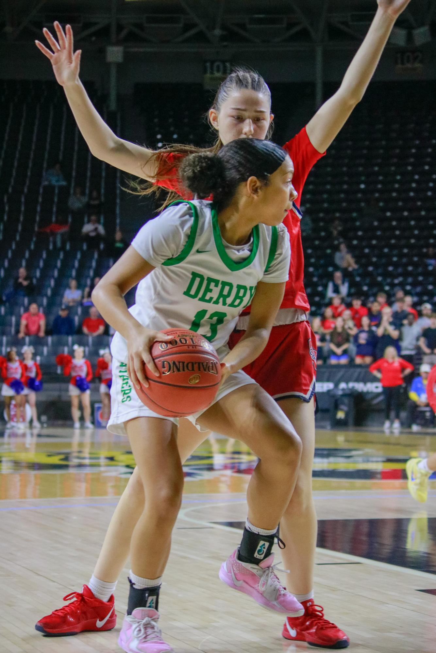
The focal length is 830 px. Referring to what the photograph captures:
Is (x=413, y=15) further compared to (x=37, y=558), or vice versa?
(x=413, y=15)

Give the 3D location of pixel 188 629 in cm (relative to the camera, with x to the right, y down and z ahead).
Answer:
(-10, 103, 282)

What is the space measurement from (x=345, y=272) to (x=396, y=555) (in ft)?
45.4

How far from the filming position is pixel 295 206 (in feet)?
10.1

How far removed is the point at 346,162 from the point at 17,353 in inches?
387

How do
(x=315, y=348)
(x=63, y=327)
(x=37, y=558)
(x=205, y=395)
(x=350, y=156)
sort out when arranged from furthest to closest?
(x=350, y=156), (x=63, y=327), (x=37, y=558), (x=315, y=348), (x=205, y=395)

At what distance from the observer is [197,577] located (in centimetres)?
358

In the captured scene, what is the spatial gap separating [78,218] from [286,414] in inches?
674

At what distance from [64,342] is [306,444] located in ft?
42.4

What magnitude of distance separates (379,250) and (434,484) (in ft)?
39.2

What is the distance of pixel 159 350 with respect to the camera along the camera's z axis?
2.38m

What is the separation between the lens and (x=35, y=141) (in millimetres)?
21641

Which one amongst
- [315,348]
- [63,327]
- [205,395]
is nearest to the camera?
[205,395]

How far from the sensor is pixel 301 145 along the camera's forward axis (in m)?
3.05

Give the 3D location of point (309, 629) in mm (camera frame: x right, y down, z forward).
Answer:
(305, 1011, 2764)

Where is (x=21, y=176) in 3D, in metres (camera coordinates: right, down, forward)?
(-4.92, -3.76, 20.69)

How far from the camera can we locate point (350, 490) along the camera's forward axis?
21.4 feet

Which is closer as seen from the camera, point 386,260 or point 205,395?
point 205,395

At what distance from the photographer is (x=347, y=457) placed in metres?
9.09

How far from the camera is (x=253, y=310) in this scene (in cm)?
286

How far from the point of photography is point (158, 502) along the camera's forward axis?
246 cm

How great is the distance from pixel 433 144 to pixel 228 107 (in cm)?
1843

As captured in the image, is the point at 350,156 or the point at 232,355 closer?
the point at 232,355
